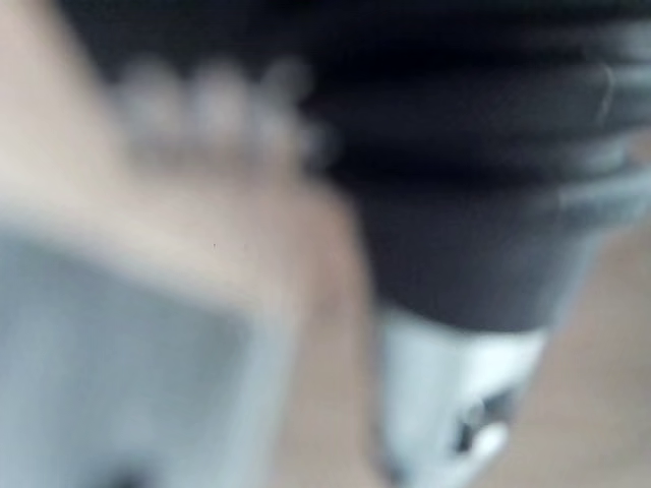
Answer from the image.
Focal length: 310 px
Estimate how far the spot at pixel 471,57 lies from the spot at pixel 428,433 in the physical scene. Use cm.
Roughly 10.0 cm in a straight line.
Now find how far the spot at pixel 410,220 is from the spot at pixel 489,398. Use cm.
Estimated: 5.9 cm.
Tell me how far it is between the spot at pixel 338,48 and the spot at pixel 258,23. Use cm.
Close to 2.2 cm.
